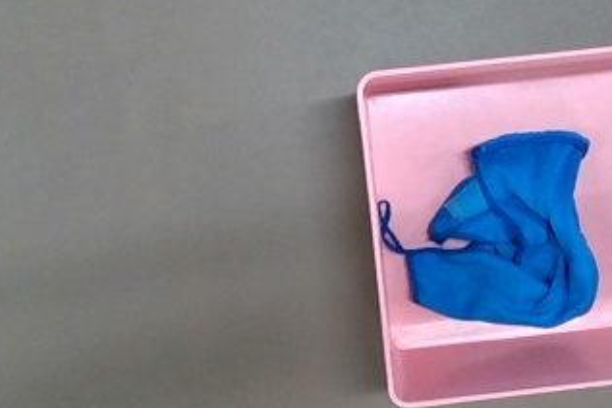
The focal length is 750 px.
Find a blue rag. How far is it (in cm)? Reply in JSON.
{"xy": [526, 267], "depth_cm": 61.0}
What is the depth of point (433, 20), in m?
0.603
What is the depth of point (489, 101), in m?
0.611
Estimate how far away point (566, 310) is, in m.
0.606
